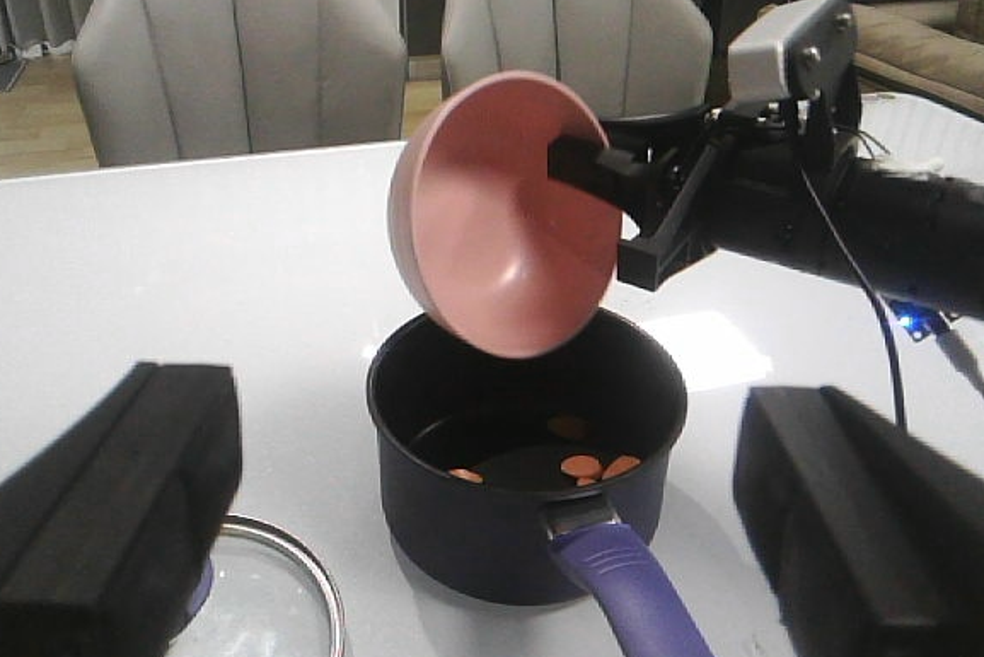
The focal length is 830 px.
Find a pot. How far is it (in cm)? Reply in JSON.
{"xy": [524, 536], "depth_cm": 38.8}
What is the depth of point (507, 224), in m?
0.43
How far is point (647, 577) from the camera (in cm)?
32.9
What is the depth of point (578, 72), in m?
1.44
